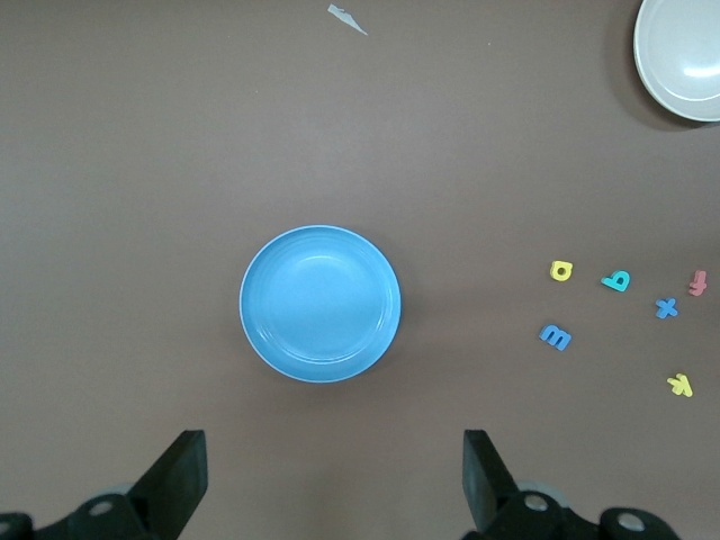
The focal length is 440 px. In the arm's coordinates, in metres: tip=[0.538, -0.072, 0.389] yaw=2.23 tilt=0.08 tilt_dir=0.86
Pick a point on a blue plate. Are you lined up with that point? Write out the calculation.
Blue plate: at (321, 289)
Going straight down, the gripper lands at: (350, 273)
Error right in the picture ≈ -0.037 m
Error up in the picture ≈ -0.020 m
Picture right, in the arm's axes = (cos(yaw), sin(yaw)) = (cos(2.23), sin(2.23)) = (-0.612, 0.790)
Picture up, in the arm's axes = (-sin(yaw), cos(yaw)) = (-0.790, -0.612)
Move = error right * picture right + error up * picture up = -0.037 * (-0.612, 0.790) + (-0.020) * (-0.790, -0.612) = (0.038, -0.017) m
New position = tip + move = (0.538, -0.072) + (0.038, -0.017) = (0.576, -0.089) m
Length of the move = sqrt(0.038^2 + (-0.017)^2) = 0.042 m
Lined up (within 0.02 m)? 0.042 >= 0.02, so no
